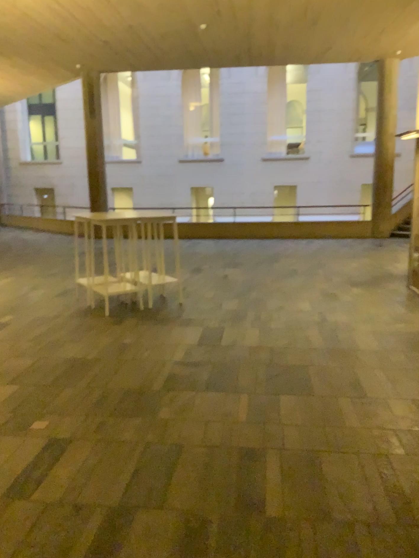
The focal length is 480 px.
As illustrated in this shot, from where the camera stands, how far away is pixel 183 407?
3.37m

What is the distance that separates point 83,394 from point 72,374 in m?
0.43

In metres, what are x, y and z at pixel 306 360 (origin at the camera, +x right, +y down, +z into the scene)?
(0.84, 0.72, 4.17)

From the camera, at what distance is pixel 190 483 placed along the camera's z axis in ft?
8.24

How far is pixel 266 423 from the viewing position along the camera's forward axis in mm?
3136

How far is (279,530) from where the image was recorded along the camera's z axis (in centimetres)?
216

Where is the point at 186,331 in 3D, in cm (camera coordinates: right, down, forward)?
(-24, 54, 484)

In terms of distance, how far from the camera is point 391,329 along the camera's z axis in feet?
16.0

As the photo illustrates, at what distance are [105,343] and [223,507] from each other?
8.47 ft

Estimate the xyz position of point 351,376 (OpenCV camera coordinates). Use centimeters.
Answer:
(113, 78, 384)

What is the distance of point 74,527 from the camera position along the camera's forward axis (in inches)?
86.4

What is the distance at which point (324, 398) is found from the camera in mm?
3463

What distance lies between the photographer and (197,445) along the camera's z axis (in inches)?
113

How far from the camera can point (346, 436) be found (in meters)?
2.95

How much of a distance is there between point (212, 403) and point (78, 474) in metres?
1.13

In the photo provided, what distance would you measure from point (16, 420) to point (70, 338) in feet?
5.21

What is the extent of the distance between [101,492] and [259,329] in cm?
273

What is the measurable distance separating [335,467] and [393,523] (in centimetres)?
46
